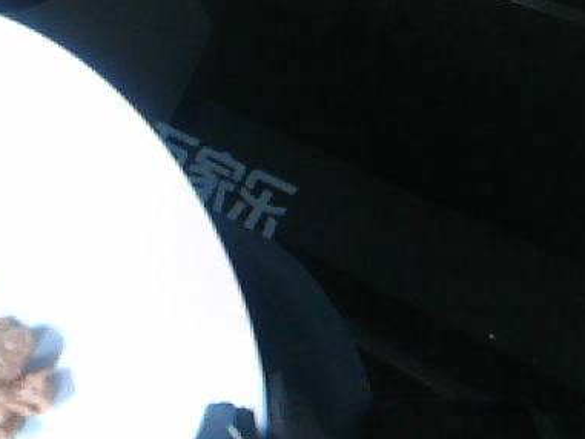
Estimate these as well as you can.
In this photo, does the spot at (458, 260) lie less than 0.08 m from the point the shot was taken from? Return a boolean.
false
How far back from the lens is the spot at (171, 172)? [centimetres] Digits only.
12.1
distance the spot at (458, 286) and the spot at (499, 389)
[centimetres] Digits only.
2.4
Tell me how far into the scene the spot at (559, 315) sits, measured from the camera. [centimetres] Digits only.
16.8
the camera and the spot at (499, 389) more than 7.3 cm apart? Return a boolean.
true
